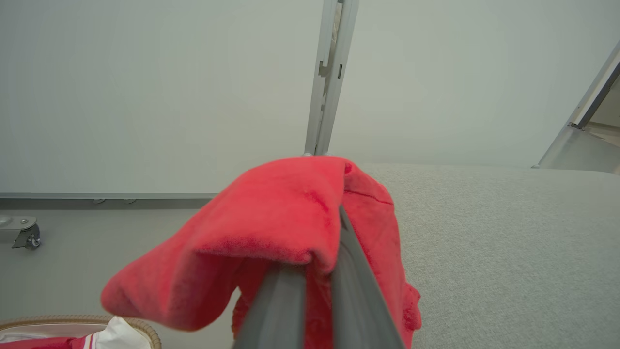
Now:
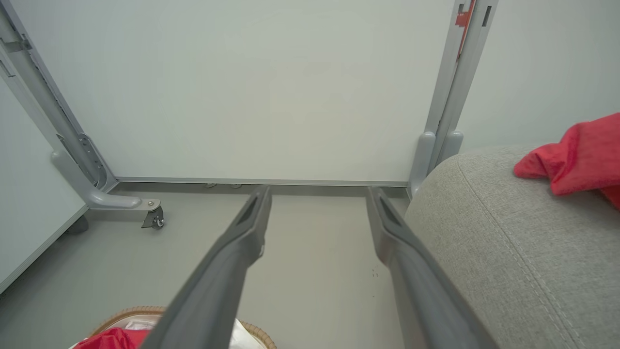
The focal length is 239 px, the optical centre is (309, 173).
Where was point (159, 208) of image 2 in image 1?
[34, 226]
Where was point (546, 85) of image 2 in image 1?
[383, 123]
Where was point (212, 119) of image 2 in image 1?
[102, 134]
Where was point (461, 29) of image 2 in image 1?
[323, 79]
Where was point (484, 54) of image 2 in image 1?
[340, 99]
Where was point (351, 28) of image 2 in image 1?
[239, 68]
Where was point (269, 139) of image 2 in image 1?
[165, 155]
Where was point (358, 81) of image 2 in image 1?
[247, 110]
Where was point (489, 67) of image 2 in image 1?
[344, 108]
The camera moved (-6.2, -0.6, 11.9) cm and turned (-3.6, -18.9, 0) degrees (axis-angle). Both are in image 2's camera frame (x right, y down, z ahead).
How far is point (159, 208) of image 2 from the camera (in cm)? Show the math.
Same point in image 1: (34, 226)
Lens distortion: too large to triangulate
Depth by eye ≈ 66.9 cm
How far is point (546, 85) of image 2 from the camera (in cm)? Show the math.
Same point in image 1: (383, 123)
Lens distortion: too large to triangulate
Depth by eye ≈ 50.4 cm
